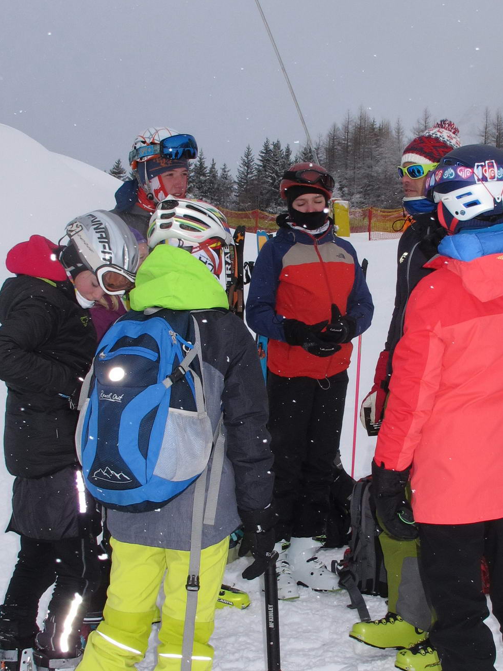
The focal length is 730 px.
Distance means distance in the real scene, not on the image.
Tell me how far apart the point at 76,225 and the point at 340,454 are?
3.58m

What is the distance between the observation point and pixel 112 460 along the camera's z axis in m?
2.27

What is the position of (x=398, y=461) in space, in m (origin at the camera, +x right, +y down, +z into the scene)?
(0.51, 0.44, 2.53)

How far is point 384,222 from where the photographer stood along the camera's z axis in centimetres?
2989

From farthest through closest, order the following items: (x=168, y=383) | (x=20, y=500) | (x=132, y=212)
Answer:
(x=132, y=212) → (x=20, y=500) → (x=168, y=383)

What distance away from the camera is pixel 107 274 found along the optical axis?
2788 mm

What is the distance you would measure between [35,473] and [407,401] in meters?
1.47

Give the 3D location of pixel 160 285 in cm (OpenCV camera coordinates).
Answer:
(-30, -16, 248)

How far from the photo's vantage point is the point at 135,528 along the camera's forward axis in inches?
96.8

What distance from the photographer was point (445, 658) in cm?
255

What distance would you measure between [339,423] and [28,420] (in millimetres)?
1939

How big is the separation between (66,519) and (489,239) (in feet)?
6.21

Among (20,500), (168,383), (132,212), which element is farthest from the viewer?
(132,212)

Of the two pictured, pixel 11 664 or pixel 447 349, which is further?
pixel 11 664

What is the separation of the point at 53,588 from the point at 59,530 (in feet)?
2.67

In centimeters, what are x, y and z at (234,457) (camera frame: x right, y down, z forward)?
(-6, 42, 254)

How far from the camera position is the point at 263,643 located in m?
3.52

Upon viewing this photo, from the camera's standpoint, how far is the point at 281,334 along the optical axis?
3969 mm

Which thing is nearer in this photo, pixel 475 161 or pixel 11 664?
pixel 475 161

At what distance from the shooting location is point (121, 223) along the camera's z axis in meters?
2.89

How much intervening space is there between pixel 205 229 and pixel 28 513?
1.32 m

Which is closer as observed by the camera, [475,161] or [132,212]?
[475,161]

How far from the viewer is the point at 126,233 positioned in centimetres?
289
